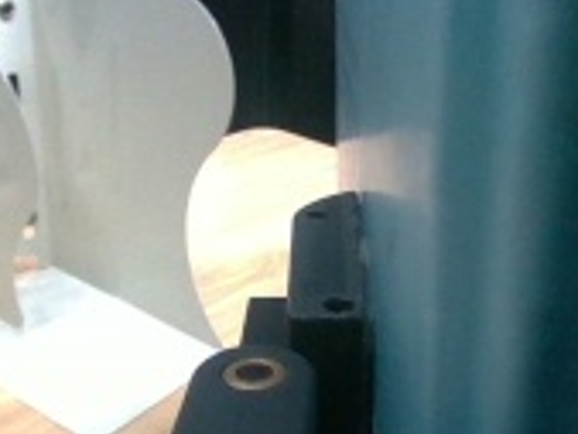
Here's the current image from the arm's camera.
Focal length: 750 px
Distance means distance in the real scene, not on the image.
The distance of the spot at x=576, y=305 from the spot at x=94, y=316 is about 37.9 cm.
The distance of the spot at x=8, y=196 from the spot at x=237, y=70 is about 132.9 cm.
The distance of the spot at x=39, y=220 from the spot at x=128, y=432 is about 15.9 cm.
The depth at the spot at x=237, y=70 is 160.8 cm.
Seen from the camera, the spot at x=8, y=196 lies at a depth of 31.4 cm.
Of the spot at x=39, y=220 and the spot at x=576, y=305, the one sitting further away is the spot at x=39, y=220.
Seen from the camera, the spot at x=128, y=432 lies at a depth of 31.8 cm.
